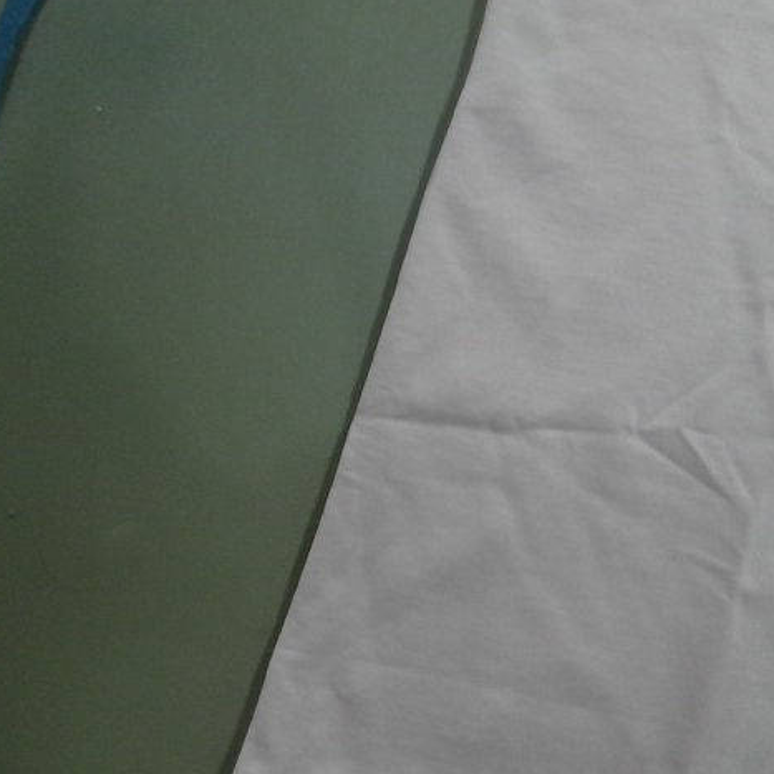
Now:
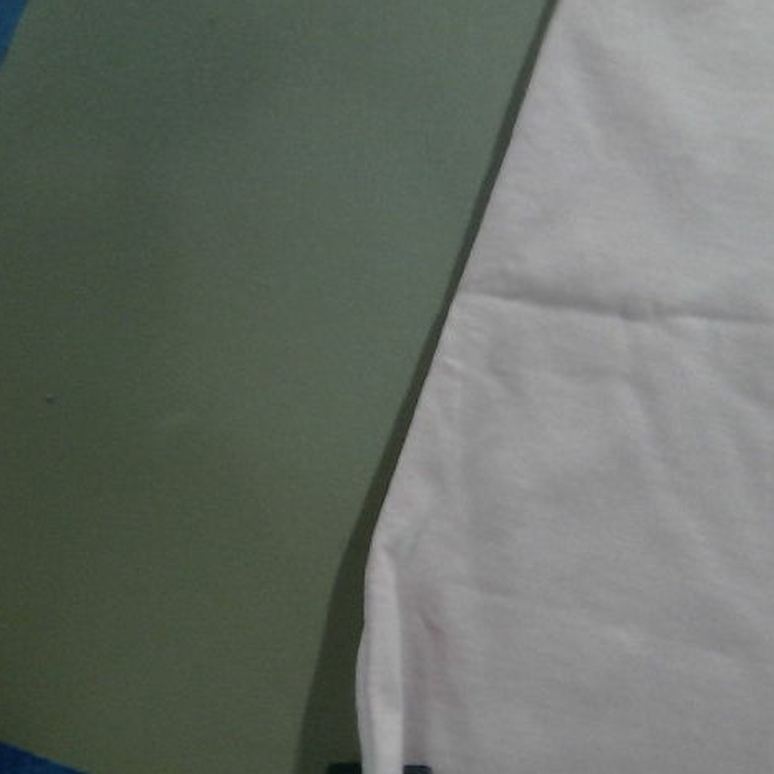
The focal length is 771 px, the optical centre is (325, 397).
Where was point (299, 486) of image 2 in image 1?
[227, 581]
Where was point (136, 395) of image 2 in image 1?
[87, 508]
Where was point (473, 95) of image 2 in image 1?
[365, 248]
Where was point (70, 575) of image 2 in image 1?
[32, 666]
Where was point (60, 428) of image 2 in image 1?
[21, 539]
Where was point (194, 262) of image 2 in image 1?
[135, 393]
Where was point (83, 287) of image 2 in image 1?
[39, 417]
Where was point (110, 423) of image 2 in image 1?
[64, 533]
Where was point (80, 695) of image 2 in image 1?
[43, 769]
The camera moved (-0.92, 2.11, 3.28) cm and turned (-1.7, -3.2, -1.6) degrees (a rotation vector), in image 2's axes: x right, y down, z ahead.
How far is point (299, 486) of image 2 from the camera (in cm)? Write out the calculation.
In image 1: (227, 581)
Lens distortion: small
Without the rotation = (227, 581) rotated by (1.7, 3.2, 1.6) degrees = (266, 554)
Shift in y = 554 - 486 = 68 px
Pixels from centre = 554 - 397 = 157 px
Depth = (focal length * move down - pixels from centre * move ahead) / shift = (771 * 2.11 - 157 * 3.28) / 68 = (1626.81 - 514.96) / 68 = 1111.85 / 68 = 16.4 cm
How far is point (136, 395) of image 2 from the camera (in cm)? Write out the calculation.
In image 1: (87, 508)
Lens distortion: small
Without the rotation = (87, 508) rotated by (1.7, 3.2, 1.6) degrees = (132, 477)
Shift in y = 477 - 395 = 82 px
Pixels from centre = 477 - 397 = 80 px
Depth = (focal length * move down - pixels from centre * move ahead) / shift = (771 * 2.11 - 80 * 3.28) / 82 = (1626.81 - 262.4) / 82 = 1364.41 / 82 = 16.6 cm
